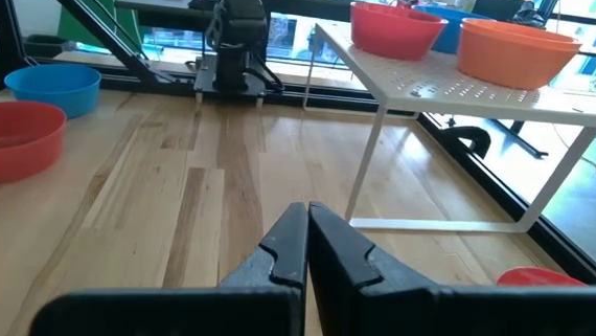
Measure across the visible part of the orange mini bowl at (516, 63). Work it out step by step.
Real span ≈ 4.9 cm
Edge pixels: (509, 87), (520, 38)
Apparent span = √((520 - 509)² + (87 - 38)²) = 50 px
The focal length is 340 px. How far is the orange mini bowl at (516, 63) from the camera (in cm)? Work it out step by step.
Depth = focal length × real span / apparent span = 340 × 4.9 / 50 = 33.3 cm
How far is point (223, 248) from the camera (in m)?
0.32
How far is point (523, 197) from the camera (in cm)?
43.2
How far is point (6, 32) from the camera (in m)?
0.53
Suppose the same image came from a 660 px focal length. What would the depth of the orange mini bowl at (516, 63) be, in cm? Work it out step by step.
Depth = focal length × real span / apparent span = 660 × 4.9 / 50 = 64.7 cm
